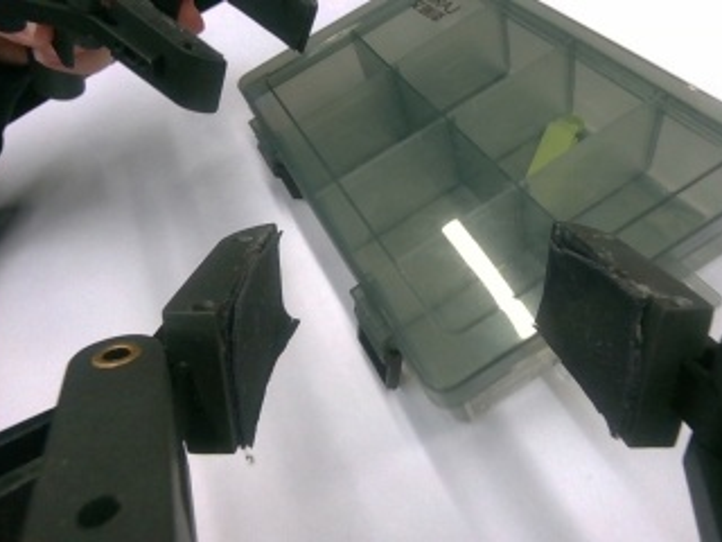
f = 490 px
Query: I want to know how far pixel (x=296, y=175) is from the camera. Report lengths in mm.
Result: 203mm
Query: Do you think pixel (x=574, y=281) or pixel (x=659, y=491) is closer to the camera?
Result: Pixel (x=574, y=281)
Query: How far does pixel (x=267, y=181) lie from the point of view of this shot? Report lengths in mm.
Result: 276mm
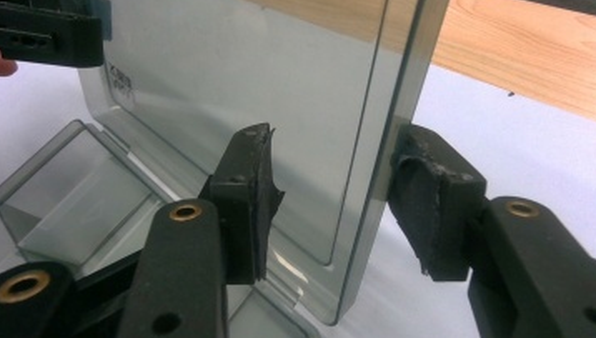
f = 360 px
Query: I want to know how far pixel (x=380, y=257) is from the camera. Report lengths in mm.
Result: 179mm
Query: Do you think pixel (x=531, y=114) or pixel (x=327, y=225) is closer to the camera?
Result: Pixel (x=327, y=225)
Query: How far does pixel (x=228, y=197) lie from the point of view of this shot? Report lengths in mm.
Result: 78mm
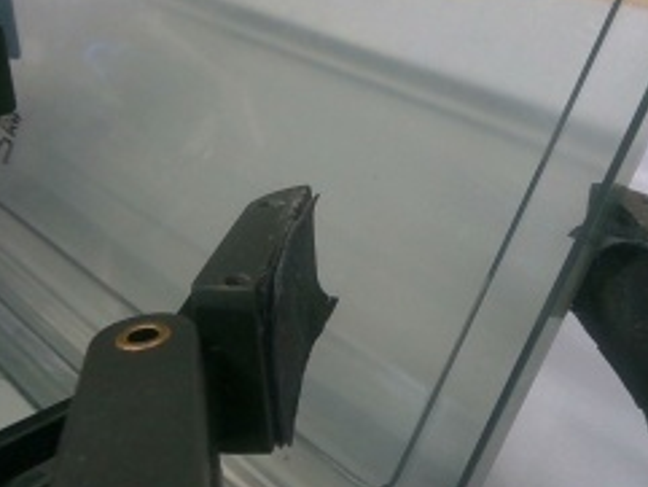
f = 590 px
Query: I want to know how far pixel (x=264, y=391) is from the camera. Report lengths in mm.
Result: 77mm
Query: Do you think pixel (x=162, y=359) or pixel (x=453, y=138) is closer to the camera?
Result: Pixel (x=162, y=359)
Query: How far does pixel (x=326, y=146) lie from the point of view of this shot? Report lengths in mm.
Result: 177mm
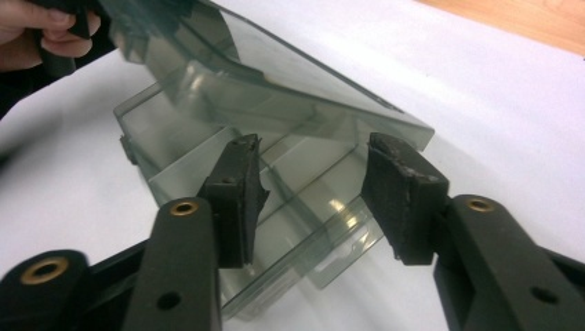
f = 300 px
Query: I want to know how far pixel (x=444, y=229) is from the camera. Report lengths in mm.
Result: 73mm
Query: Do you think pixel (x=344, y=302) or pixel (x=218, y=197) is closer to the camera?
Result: Pixel (x=218, y=197)
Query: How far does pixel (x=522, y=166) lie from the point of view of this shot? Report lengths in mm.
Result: 178mm
